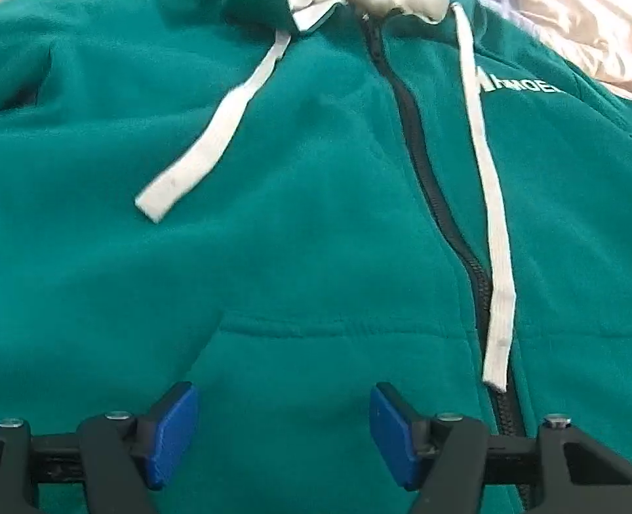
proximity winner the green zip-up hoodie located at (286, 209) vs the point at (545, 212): the green zip-up hoodie located at (286, 209)
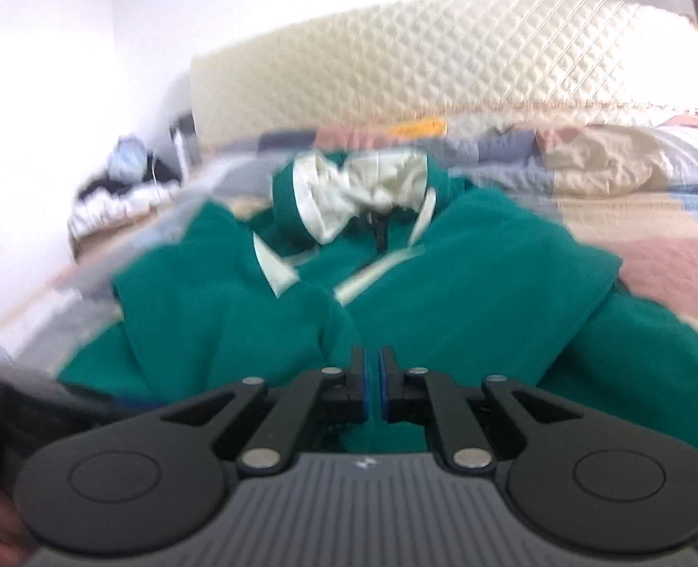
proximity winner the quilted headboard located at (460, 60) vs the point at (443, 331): the point at (443, 331)
